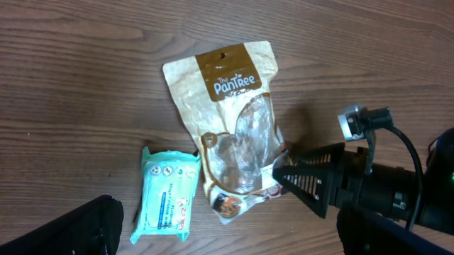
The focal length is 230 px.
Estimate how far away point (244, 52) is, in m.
0.298
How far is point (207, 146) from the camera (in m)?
0.308
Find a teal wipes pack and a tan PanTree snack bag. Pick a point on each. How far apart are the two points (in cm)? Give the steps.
Teal wipes pack: at (171, 167), depth ≈ 29.4 cm
Tan PanTree snack bag: at (218, 80), depth ≈ 28.7 cm
Gap across the image ≈ 12.5 cm
Depth gap = 29.4 − 28.7 = 0.7 cm
Total distance = √(gap across the image² + depth gap²) = √(12.5² + 0.7²) = 12.5 cm
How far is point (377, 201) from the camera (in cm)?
25.3
